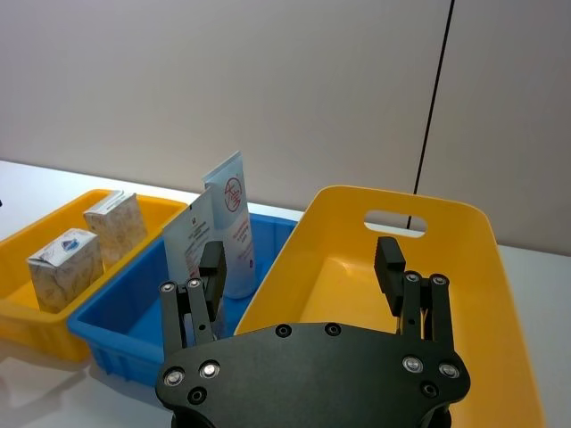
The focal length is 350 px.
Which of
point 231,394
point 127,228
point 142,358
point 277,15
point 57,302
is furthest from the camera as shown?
point 277,15

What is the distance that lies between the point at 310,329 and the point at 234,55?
51.4cm

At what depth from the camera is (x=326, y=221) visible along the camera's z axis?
0.465 meters

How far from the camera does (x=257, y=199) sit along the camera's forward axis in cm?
66.0

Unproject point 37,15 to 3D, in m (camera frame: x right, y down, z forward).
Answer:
(-0.441, -0.348, 0.614)

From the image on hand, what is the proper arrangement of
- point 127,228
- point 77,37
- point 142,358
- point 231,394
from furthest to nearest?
point 77,37, point 127,228, point 142,358, point 231,394

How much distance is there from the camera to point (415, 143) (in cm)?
52.3

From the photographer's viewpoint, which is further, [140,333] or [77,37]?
[77,37]

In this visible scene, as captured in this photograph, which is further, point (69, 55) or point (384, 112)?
point (69, 55)

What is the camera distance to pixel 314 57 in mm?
505

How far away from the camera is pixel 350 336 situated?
11.7 centimetres

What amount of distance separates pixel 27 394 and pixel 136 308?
120mm

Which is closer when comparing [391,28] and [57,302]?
[57,302]

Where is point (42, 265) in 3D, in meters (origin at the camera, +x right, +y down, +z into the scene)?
(-0.231, 0.050, 0.328)

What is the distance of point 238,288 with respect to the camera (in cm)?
42.1

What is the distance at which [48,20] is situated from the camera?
61.2 cm

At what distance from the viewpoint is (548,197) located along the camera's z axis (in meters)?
0.502

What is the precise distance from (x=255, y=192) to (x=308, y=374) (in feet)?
1.831

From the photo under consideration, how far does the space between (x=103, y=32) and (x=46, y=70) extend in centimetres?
17.0

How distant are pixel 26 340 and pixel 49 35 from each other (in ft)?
1.789

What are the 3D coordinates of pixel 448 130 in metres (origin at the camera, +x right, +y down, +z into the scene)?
(0.231, -0.117, 0.500)

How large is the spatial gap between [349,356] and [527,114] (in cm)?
49.1

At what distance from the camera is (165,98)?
61.5cm
